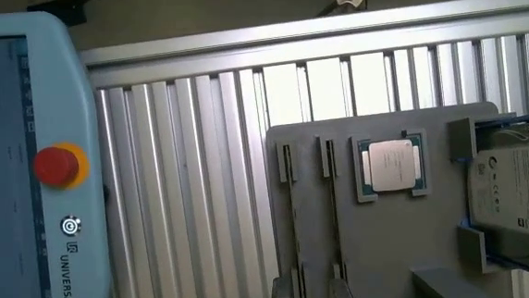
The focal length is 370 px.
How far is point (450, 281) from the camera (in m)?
0.29
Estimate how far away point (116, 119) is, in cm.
33.7
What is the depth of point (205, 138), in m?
0.34
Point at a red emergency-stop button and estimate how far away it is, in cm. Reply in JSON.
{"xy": [54, 164], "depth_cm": 27.6}
